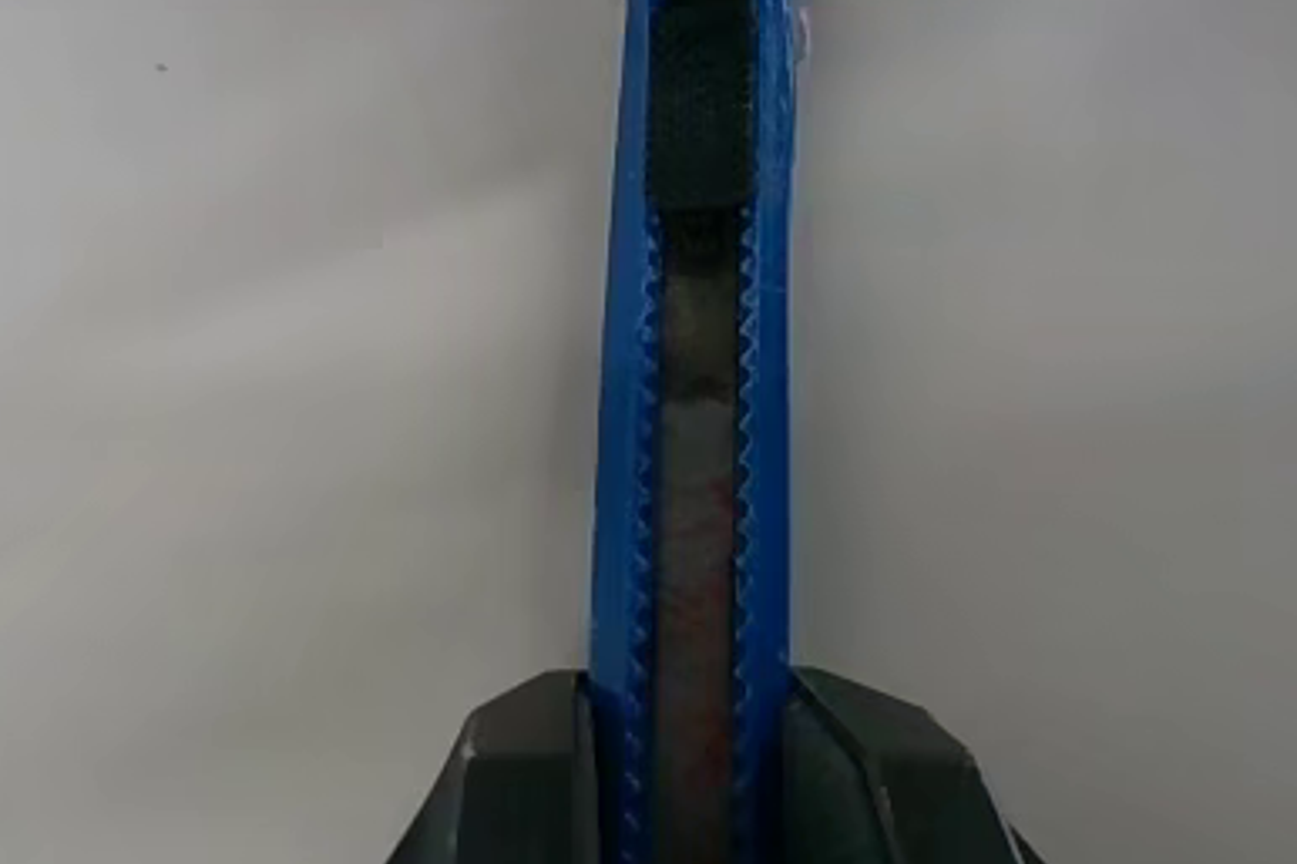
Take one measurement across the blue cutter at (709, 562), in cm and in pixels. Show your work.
True size ≈ 1.4 cm
Edge pixels: (594, 562), (788, 563)
Apparent size = sqrt((788 - 594)^2 + (563 - 562)^2) = 194 px
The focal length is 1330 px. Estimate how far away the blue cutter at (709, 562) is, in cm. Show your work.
Distance from the camera = focal length * true size / apparent size = 1330 * 1.4 / 194 = 9.6 cm
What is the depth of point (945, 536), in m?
0.107
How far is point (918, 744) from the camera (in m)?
0.077
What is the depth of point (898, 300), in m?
0.114
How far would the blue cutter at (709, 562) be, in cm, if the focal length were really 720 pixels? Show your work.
Distance from the camera = focal length * true size / apparent size = 720 * 1.4 / 194 = 5.2 cm
